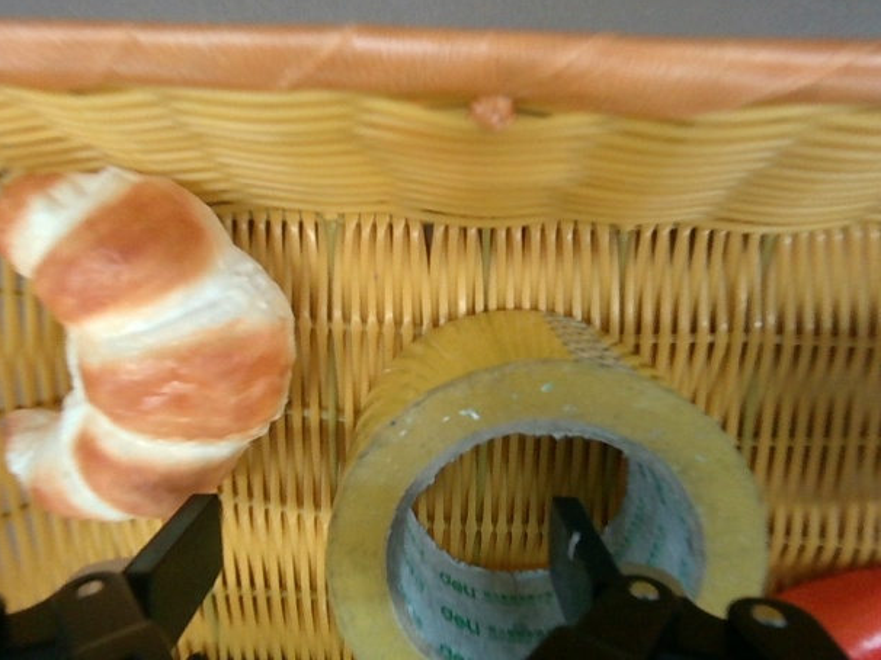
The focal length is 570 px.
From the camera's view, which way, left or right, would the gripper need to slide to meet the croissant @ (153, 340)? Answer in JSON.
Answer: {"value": "left"}
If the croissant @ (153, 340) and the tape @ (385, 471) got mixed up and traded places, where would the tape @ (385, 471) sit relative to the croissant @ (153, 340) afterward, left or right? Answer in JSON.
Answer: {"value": "left"}
